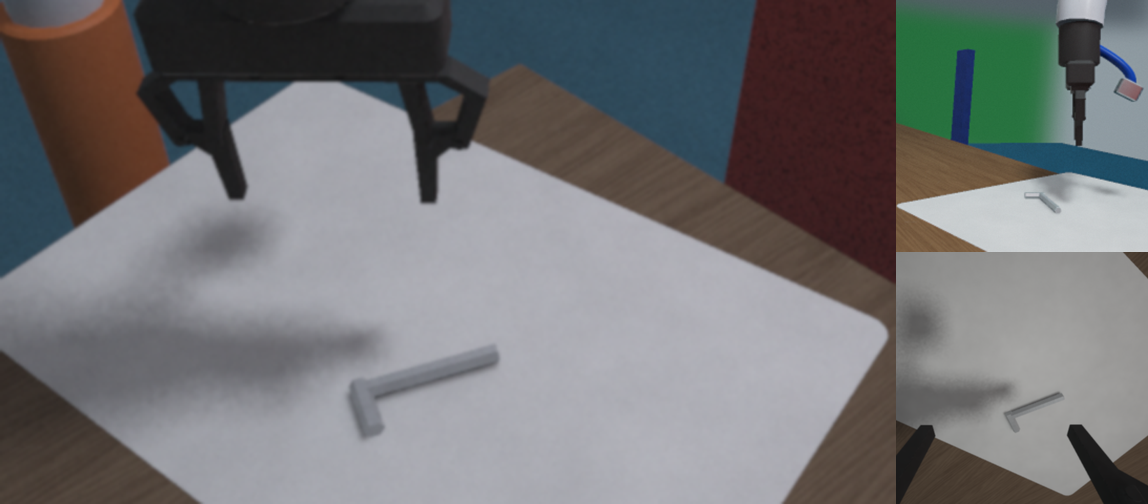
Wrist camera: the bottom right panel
**Question:** Distance of the hex key from the lens? (Unit: cm) Digits only.
**Answer:** 17.3

**Question:** What is the lateral distance, with direction, from the gripper tips to the hex key? (Unit: cm)
**Answer:** right by 3.6

